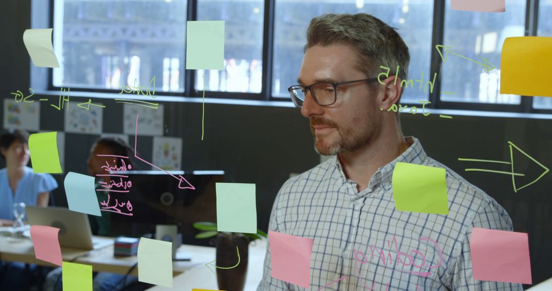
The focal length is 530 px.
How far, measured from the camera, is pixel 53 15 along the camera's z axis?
1223mm

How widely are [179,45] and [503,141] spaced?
1.03 meters

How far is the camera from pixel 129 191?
56.6 inches

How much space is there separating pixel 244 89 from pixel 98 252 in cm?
146

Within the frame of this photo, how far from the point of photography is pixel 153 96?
109cm

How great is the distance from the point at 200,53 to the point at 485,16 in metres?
0.61

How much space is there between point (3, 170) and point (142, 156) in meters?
1.12

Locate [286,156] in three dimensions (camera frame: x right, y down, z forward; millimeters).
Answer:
(23, 24, 1084)

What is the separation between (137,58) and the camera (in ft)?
3.77

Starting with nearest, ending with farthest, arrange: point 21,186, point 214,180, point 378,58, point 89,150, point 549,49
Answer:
point 549,49, point 378,58, point 214,180, point 89,150, point 21,186

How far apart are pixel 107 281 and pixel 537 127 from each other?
2.03 m

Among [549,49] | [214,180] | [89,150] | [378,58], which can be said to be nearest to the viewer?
[549,49]

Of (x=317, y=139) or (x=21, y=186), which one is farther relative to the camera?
(x=21, y=186)

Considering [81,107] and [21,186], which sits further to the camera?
[21,186]

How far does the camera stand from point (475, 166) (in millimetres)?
861

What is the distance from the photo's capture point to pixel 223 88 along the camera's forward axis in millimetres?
1036

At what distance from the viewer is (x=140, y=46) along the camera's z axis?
169 cm

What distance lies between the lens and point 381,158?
2.97ft

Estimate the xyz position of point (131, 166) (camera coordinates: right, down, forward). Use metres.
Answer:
(-0.31, 0.05, 1.14)

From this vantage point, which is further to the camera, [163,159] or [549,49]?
[163,159]

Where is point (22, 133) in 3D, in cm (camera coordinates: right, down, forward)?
(-67, -3, 139)

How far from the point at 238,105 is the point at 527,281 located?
25.6 inches

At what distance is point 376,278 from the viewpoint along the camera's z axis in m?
0.87
